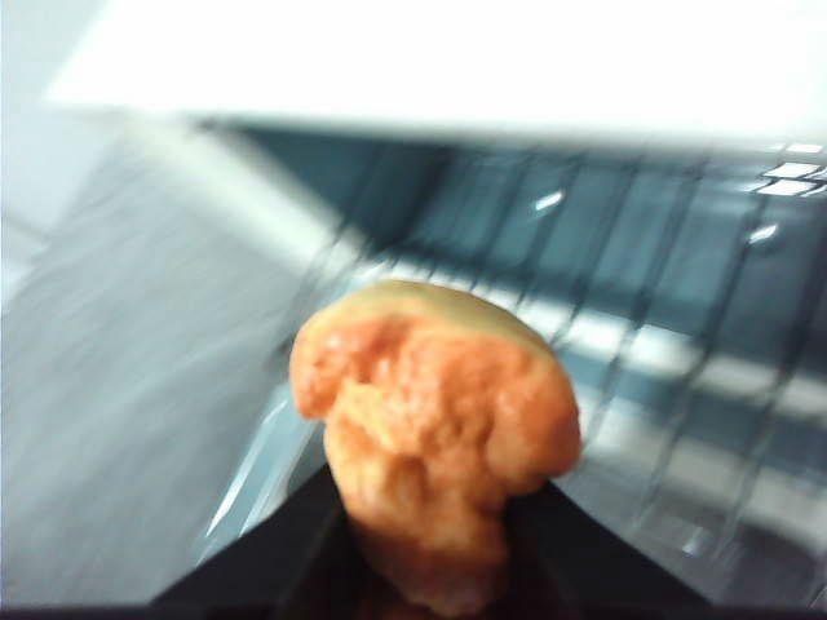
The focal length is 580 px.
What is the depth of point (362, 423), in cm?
8.8
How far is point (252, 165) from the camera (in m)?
0.270
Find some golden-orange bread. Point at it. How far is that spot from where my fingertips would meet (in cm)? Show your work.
Where the fingertips would meet: pixel (428, 447), depth ≈ 12.3 cm
Golden-orange bread: pixel (443, 397), depth ≈ 8.4 cm
Forward = object depth - fingertip depth = 8.4 - 12.3 = -3.9 cm
Right of the fingertips ≈ 0.2 cm
Down from the fingertips ≈ -1.7 cm
Distance = sqrt(forward^2 + right^2 + down^2) = sqrt((-3.9)^2 + 0.2^2 + (-1.7)^2) = 4.3 cm
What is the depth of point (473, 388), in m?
0.085
